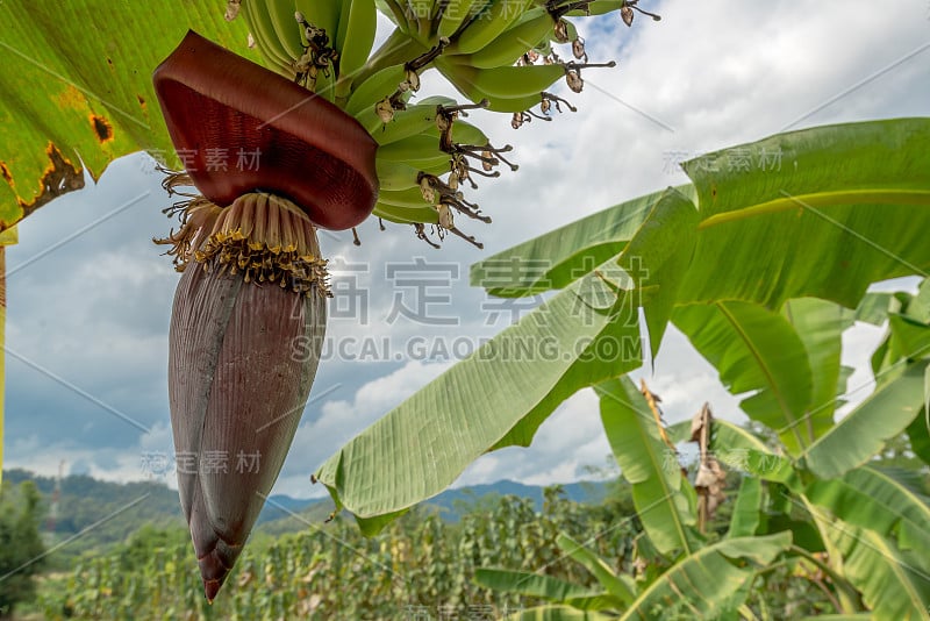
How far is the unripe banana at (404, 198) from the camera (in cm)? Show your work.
Opposite edges: (377, 201), (423, 196)
Real size: about 4.7 cm
Apparent size = sqrt((423 - 377)^2 + (201 - 196)^2) = 46 px
Focal length: about 600 px
Depth = focal length * real size / apparent size = 600 * 4.7 / 46 = 61.3 cm
